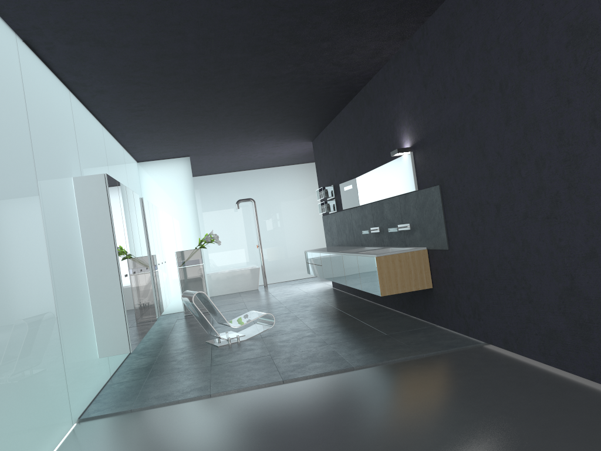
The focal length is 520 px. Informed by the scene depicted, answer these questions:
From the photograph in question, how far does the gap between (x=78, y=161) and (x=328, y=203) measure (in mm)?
6166

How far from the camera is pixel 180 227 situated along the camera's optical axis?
42.1ft

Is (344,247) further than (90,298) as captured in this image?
Yes

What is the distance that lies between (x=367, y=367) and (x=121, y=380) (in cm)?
315

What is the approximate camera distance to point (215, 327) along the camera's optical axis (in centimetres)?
964

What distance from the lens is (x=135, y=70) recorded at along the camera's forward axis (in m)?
6.40

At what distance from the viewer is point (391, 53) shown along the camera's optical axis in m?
7.18

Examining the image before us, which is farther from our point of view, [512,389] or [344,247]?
[344,247]

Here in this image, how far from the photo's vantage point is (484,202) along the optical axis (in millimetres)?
5429

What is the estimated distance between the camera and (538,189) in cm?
452

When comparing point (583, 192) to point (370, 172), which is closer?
point (583, 192)

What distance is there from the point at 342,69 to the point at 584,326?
4913mm

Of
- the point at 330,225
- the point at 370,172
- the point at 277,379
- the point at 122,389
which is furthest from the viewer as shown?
the point at 330,225

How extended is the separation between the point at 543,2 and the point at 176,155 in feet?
32.0

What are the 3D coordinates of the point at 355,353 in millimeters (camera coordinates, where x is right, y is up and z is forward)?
(664, -1392, 6226)

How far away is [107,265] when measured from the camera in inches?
250

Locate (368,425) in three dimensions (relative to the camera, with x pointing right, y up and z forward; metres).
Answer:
(0.53, -1.45, 4.00)

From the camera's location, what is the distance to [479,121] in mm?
5300

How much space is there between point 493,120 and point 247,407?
3606mm

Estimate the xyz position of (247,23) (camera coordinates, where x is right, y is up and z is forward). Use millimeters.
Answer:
(-560, 2253, 5490)

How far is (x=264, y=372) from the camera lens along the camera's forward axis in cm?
593

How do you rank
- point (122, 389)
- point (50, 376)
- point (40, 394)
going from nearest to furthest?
point (40, 394) < point (50, 376) < point (122, 389)

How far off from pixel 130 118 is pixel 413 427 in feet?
22.5
